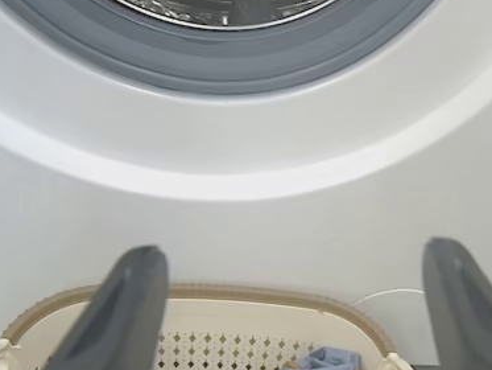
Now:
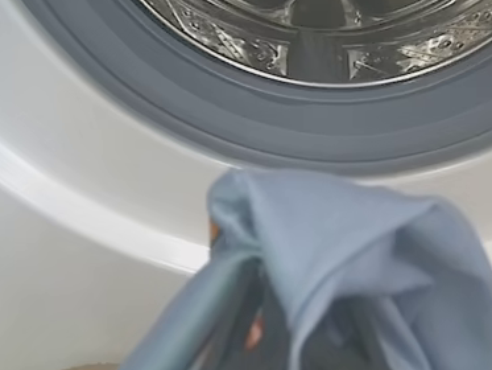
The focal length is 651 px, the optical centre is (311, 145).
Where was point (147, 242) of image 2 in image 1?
[116, 173]
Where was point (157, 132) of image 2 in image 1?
[105, 76]
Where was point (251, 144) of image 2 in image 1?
[183, 76]
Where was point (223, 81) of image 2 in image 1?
[154, 29]
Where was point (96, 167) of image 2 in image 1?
[61, 113]
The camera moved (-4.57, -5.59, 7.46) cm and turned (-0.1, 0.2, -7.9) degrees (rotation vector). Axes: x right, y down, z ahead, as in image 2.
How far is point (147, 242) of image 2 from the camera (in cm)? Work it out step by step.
Same point in image 1: (116, 173)
Lens distortion: small
With the camera's turn undone = (116, 173) rotated by (0.1, -0.2, 7.9) degrees = (112, 145)
Parallax in y = 145 − 242 = -97 px
Pixels from centre = 145 − 145 = 0 px
Depth = (focal length × move down − pixels from centre × move ahead) ÷ parallax = (651 × (-5.59) − 0 × 7.46) ÷ (-97) = (-3639.09 − 0) ÷ (-97) = -3639.09 ÷ (-97) = 37.5 cm
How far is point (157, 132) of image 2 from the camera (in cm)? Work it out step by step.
Same point in image 1: (105, 76)
Lens distortion: small
With the camera's turn undone = (105, 76) rotated by (0.1, -0.2, 7.9) degrees = (114, 47)
Parallax in y = 47 − 132 = -85 px
Pixels from centre = 47 − 145 = -98 px
Depth = (focal length × move down − pixels from centre × move ahead) ÷ parallax = (651 × (-5.59) − (-98) × 7.46) ÷ (-85) = (-3639.09 − (-731.08)) ÷ (-85) = -2908.01 ÷ (-85) = 34.2 cm
